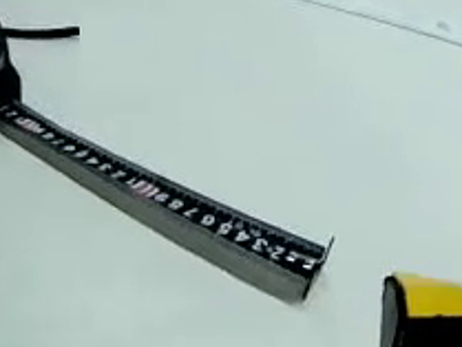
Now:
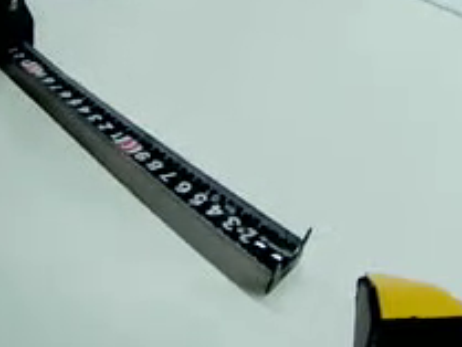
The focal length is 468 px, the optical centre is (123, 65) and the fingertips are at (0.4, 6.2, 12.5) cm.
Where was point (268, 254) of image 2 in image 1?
[299, 265]
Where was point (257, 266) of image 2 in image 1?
[292, 277]
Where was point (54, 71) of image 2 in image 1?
[51, 127]
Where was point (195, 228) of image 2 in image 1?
[224, 254]
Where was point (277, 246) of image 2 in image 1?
[306, 257]
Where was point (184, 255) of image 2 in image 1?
[213, 278]
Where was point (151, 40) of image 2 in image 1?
[132, 87]
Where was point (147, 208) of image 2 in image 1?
[173, 243]
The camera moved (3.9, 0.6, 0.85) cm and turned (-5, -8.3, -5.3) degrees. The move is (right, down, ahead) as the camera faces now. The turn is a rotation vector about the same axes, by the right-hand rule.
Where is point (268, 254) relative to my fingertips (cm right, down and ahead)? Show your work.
In image 1: (299, 265)
Lens distortion: too large to triangulate
Depth ≈ 17.3 cm
Right of the camera ≈ 5.9 cm
Down from the camera ≈ 7.7 cm
Offset = (right, down, depth) - fingertips = (5.9, 7.7, 17.3) - (0.4, 6.2, 12.5) = (5.5, 1.5, 4.8) cm
Would closing now pinch that exact spot? no
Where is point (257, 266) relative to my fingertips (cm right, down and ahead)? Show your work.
In image 1: (292, 277)
Lens distortion: too large to triangulate
Depth ≈ 17.1 cm
Right of the camera ≈ 5.4 cm
Down from the camera ≈ 8.1 cm
Offset = (right, down, depth) - fingertips = (5.4, 8.1, 17.1) - (0.4, 6.2, 12.5) = (5.0, 1.9, 4.6) cm
Would closing now pinch that exact spot? no
